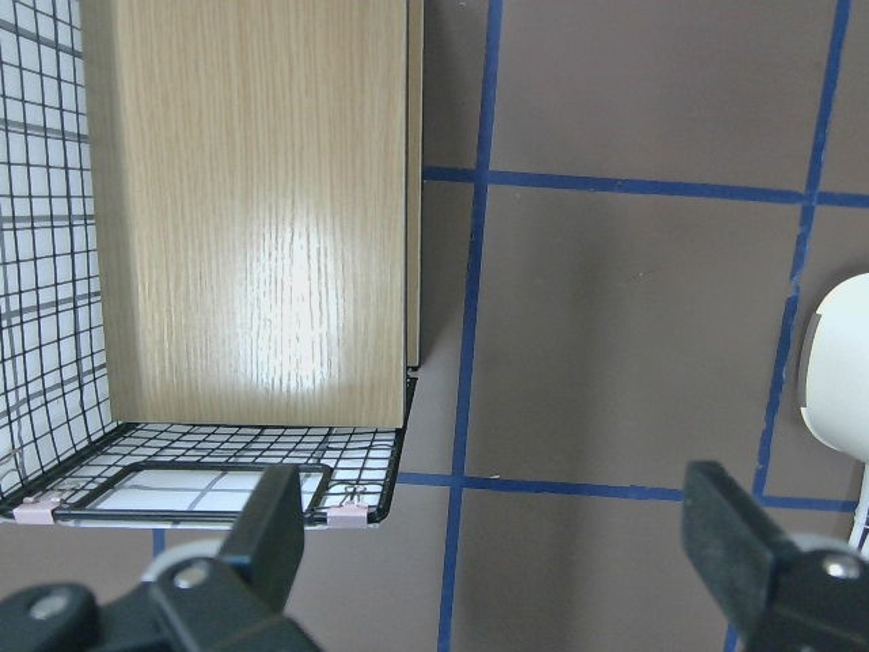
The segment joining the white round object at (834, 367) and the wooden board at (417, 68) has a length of 358 mm.
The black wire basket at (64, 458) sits 406 mm from the camera.
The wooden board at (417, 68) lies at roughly 397 mm from the camera.
